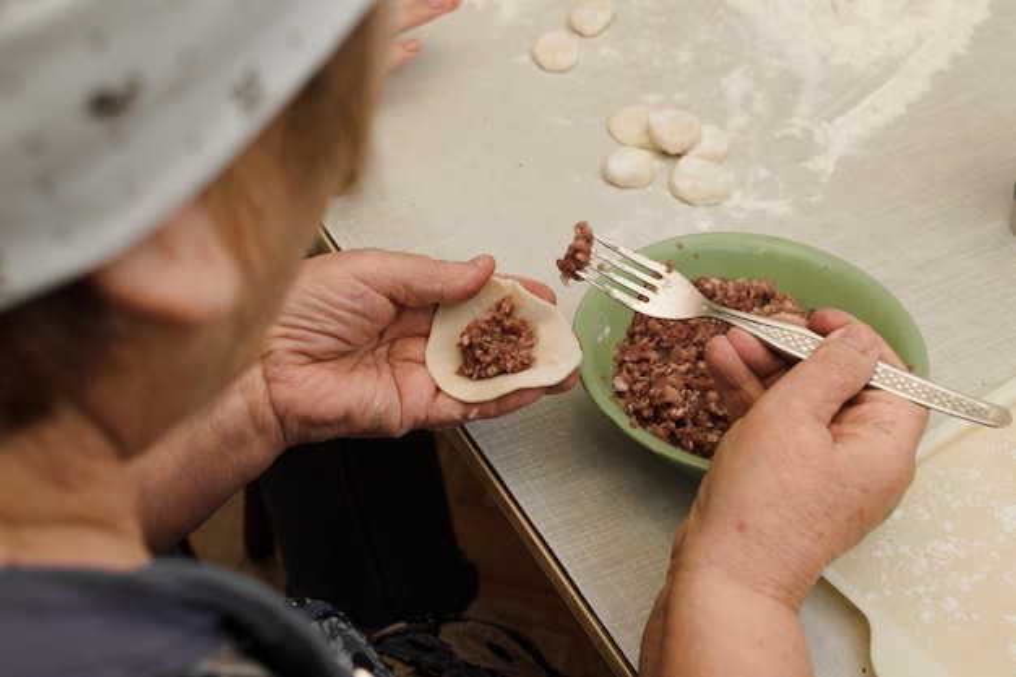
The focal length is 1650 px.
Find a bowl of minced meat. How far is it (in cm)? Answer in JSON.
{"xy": [672, 351], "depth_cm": 76.5}
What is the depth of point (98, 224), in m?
0.445
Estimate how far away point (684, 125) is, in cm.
88.7
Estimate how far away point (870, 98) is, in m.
0.916
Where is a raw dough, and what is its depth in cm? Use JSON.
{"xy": [544, 351], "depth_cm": 75.5}
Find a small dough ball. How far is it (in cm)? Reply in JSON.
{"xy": [700, 182], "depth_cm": 86.1}
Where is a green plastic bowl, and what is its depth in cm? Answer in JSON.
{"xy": [740, 262], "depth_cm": 78.1}
